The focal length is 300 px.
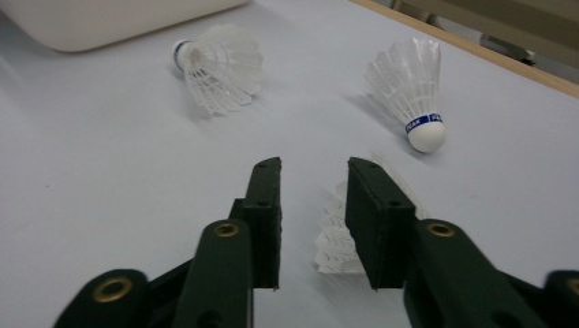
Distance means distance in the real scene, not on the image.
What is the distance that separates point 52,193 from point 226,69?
150 millimetres

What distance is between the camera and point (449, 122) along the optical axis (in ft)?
0.84

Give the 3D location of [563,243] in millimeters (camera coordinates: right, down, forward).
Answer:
(171, 50, 184)

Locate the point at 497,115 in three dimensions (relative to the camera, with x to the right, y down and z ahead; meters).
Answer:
(0.192, -0.044, 0.272)

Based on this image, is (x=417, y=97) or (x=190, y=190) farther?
(x=417, y=97)

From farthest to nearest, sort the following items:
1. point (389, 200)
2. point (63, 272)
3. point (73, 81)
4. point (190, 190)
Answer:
point (73, 81), point (190, 190), point (63, 272), point (389, 200)

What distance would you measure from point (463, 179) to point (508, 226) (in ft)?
0.13

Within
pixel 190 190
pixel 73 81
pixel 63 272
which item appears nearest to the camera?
pixel 63 272

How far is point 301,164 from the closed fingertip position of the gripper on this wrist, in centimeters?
9.1

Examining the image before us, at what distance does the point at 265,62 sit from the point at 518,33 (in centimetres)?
129.2

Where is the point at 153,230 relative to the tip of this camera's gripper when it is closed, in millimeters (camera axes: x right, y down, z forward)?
(-82, 29, 47)

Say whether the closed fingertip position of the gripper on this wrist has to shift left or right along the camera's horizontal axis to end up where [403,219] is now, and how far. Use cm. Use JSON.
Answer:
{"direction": "right", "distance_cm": 2.0}

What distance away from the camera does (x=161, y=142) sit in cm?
20.2

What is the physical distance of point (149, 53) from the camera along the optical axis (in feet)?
0.89

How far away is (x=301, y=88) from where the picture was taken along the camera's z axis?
0.26 meters

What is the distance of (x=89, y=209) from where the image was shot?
162 millimetres

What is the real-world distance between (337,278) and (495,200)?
0.427 ft

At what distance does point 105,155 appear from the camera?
189 mm

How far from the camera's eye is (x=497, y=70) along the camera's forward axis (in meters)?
0.33

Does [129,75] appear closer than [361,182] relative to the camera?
No

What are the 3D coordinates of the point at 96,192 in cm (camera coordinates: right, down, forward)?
(-11.1, 1.6, 17.0)

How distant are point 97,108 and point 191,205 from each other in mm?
115

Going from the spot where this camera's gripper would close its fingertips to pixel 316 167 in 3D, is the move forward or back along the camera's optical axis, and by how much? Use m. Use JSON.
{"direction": "forward", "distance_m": 0.091}

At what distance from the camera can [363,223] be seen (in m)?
0.09

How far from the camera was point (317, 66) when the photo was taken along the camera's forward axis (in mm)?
292

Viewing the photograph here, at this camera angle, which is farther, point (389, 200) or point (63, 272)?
point (63, 272)

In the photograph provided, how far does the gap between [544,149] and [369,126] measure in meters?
0.15
